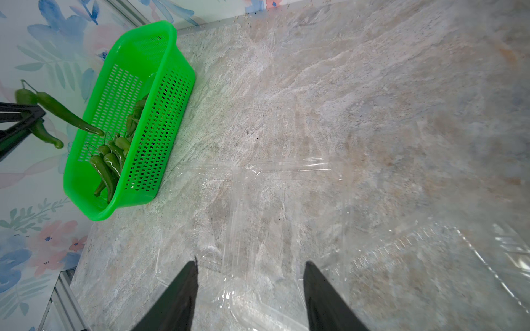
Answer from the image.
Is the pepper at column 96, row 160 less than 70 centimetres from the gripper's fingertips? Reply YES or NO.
YES.
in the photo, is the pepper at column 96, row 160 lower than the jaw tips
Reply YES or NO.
NO.
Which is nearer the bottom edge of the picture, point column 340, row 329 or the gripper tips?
Point column 340, row 329.
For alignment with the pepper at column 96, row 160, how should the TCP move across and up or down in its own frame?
Left: 31.5 centimetres / down: 6.9 centimetres.
